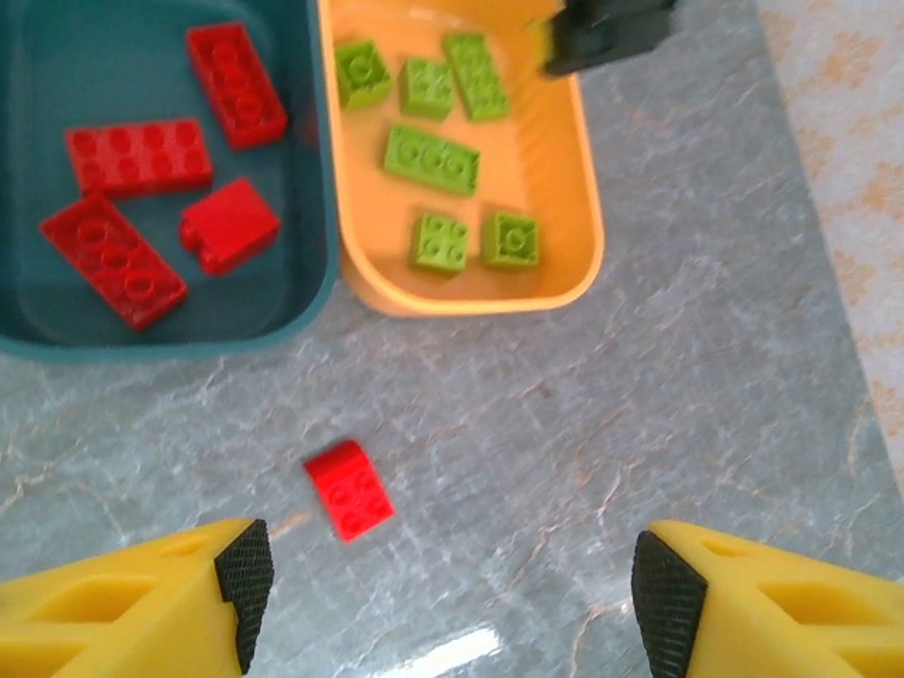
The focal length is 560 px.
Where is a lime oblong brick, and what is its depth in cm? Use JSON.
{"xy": [434, 161], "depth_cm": 36.6}
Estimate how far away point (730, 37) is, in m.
0.541
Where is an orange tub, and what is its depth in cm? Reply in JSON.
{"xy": [534, 154], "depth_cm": 39.2}
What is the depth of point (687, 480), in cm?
41.7
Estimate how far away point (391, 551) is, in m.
0.322
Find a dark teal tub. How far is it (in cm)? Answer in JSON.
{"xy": [92, 62], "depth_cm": 30.5}
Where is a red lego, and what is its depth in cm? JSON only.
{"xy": [95, 239], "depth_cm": 27.3}
